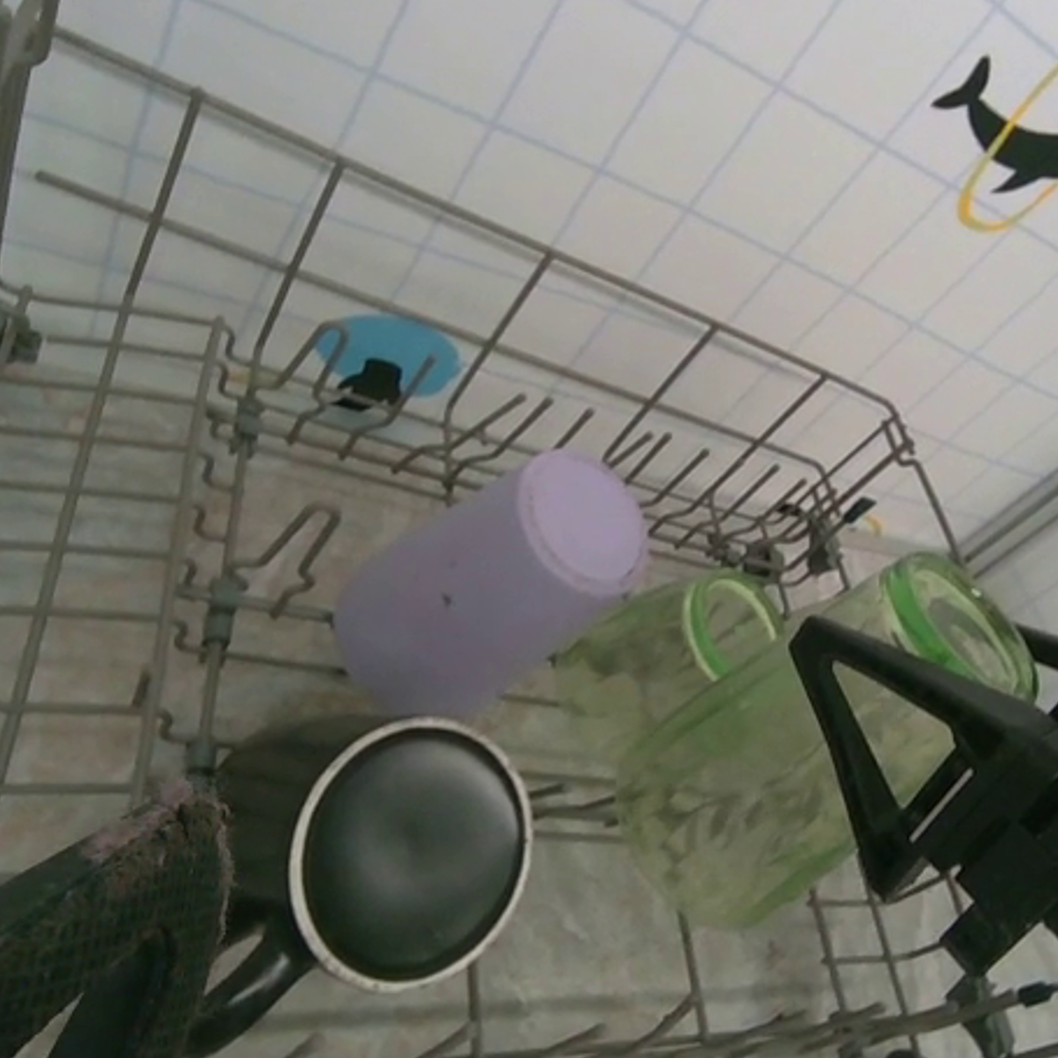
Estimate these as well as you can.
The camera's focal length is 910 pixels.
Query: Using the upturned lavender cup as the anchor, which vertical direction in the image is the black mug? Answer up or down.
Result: down
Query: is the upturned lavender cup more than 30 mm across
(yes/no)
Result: yes
